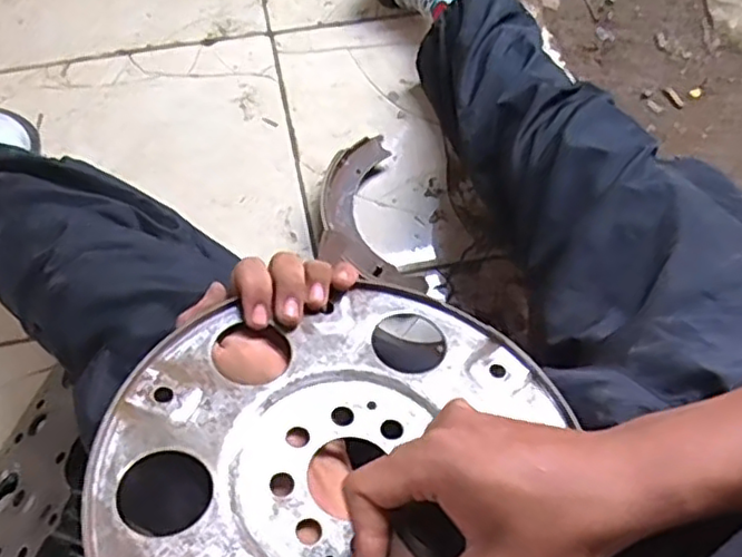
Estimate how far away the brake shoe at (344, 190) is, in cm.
87.3
